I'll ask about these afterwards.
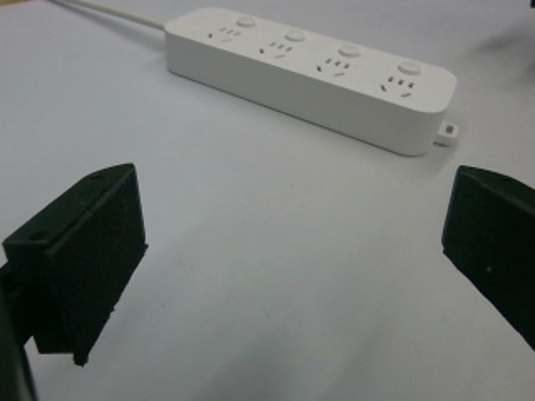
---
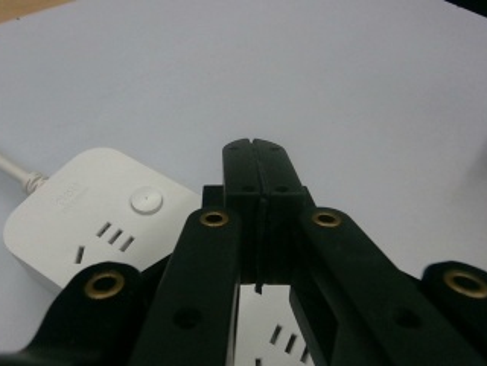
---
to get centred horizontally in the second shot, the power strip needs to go right.
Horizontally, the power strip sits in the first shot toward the right.
